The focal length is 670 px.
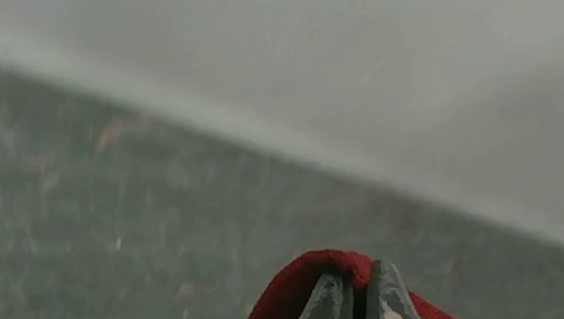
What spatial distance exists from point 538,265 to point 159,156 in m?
0.51

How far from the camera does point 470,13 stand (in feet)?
2.06

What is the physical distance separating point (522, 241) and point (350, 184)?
27.4cm

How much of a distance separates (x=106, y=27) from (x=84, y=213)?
17.5 centimetres

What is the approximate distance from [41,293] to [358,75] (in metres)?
0.36

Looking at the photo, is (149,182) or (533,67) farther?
(533,67)

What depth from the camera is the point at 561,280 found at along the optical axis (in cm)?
84.9

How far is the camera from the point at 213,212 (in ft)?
2.09

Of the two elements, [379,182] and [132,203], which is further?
[379,182]

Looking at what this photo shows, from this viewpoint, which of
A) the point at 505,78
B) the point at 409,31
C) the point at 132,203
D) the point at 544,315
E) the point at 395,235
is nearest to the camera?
the point at 132,203

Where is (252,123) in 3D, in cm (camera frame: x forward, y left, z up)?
(71.7, 2.8, 3.7)

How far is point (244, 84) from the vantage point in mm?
689

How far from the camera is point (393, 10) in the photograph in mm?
626

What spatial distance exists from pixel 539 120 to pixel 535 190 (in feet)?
0.43

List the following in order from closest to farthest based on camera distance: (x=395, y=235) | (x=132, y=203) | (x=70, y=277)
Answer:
(x=70, y=277) < (x=132, y=203) < (x=395, y=235)

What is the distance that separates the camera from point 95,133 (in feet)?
2.05

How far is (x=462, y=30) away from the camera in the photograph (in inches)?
25.31

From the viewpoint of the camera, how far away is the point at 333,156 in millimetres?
754

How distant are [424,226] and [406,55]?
8.46 inches

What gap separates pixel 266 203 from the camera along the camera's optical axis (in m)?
0.68

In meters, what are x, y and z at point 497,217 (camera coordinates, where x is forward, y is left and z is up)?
(0.853, -0.284, -0.075)

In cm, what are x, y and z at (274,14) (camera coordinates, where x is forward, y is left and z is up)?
(62.9, 0.5, 13.2)

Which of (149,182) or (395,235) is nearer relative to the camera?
(149,182)
